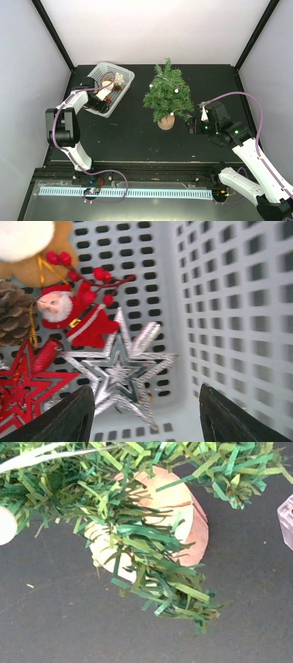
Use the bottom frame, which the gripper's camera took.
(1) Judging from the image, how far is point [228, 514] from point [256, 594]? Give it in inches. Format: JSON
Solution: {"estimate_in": 3.0}
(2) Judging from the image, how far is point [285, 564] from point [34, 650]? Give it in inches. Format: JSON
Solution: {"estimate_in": 10.0}
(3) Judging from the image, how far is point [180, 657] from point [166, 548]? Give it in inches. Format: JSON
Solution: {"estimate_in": 7.7}
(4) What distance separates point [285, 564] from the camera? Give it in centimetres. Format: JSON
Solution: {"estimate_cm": 28.5}
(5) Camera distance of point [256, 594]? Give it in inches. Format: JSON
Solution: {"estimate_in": 11.3}
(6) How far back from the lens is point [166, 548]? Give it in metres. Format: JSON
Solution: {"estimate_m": 0.125}
